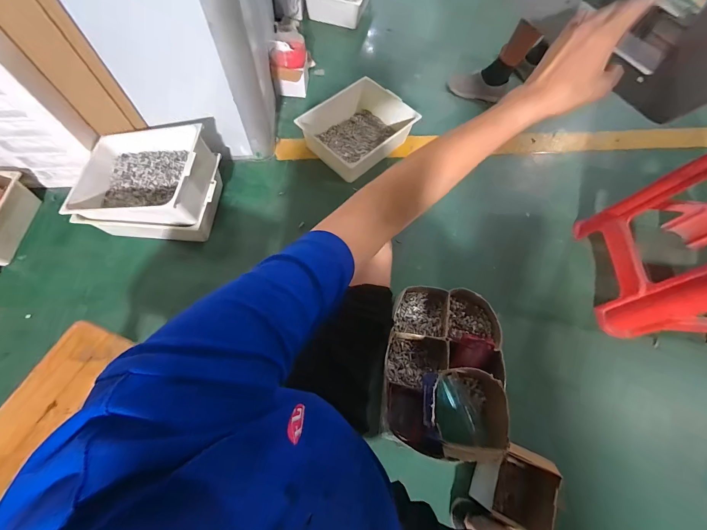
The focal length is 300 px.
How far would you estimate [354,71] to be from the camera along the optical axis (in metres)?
1.41

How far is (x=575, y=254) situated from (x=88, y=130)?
5.215 ft

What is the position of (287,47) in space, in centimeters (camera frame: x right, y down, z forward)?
(-24.9, -81.6, 112.7)

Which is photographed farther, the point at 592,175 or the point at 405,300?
the point at 592,175

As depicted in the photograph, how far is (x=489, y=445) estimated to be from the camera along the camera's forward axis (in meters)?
0.60

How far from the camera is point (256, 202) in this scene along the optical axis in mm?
1063

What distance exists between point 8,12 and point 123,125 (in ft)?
1.00

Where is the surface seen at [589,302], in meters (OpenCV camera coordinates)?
(0.708, 0.112, 0.905)

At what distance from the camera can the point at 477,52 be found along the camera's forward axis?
1287mm

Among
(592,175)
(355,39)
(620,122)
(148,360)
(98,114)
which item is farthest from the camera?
(355,39)

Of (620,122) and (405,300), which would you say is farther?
(620,122)

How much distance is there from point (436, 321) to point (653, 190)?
2.213 ft

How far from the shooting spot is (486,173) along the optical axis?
1197 millimetres

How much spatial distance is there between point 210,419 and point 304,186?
99.1cm

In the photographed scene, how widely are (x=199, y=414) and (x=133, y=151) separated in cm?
110.4

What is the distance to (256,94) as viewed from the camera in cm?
91.1

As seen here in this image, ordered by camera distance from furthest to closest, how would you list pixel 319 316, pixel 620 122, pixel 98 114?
pixel 620 122 > pixel 98 114 > pixel 319 316

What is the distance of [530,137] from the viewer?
3.965 feet

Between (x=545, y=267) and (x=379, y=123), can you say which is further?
(x=379, y=123)

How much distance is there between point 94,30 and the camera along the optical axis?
0.77m

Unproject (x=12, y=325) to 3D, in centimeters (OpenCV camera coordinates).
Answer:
(-93.8, 16.7, 83.0)

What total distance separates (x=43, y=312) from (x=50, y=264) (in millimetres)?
162

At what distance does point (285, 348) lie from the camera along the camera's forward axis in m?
0.22
